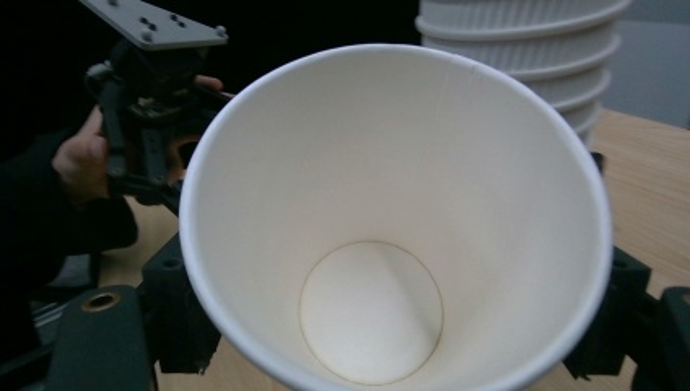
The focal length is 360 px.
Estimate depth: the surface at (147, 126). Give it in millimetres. 233
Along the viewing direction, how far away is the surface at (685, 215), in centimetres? 28.5
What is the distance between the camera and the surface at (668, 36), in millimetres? 1168
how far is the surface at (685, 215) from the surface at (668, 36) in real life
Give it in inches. 51.4
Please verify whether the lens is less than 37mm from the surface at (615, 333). no
